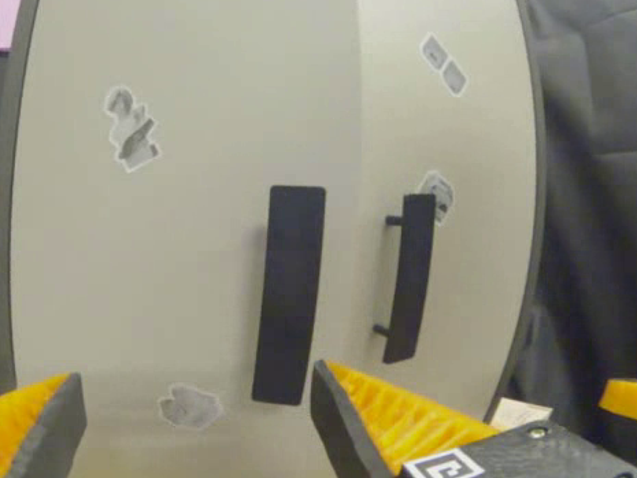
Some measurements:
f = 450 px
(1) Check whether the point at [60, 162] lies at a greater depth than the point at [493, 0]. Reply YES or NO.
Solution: NO
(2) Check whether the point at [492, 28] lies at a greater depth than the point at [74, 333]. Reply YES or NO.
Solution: YES
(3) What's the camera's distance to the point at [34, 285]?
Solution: 29.7 centimeters
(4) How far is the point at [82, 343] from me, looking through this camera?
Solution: 30.4 centimeters
